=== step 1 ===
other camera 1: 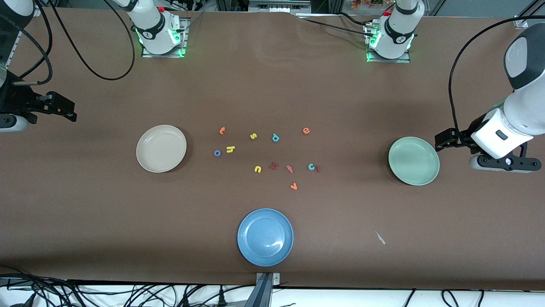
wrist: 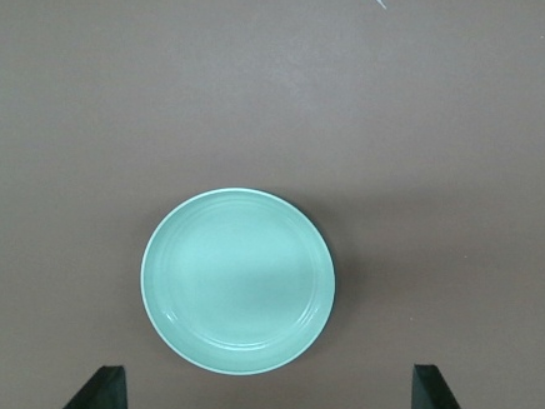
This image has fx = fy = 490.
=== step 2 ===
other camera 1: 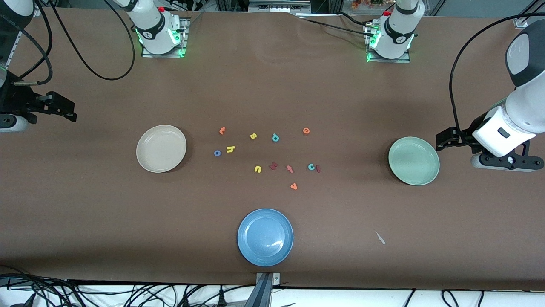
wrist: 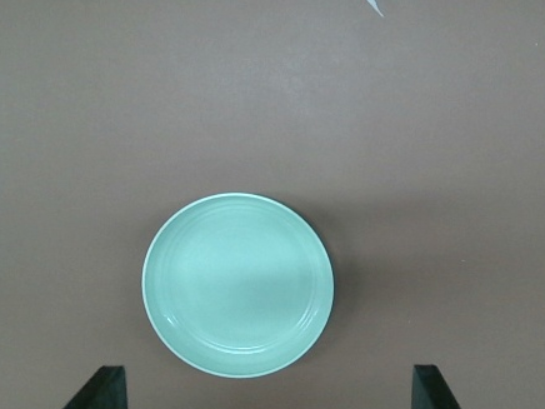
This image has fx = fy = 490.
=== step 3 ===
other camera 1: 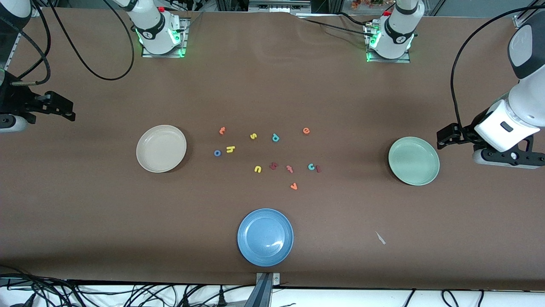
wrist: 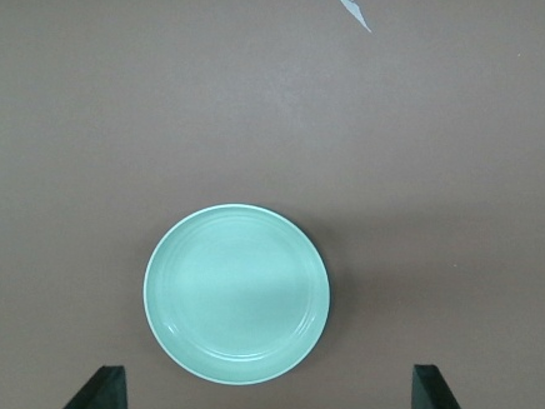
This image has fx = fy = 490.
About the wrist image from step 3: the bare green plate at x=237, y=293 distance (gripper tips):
37.6 cm
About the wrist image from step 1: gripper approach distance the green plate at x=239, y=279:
34.3 cm
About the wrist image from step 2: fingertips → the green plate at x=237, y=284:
36.0 cm
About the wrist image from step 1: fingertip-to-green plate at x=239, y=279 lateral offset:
left: 5.6 cm
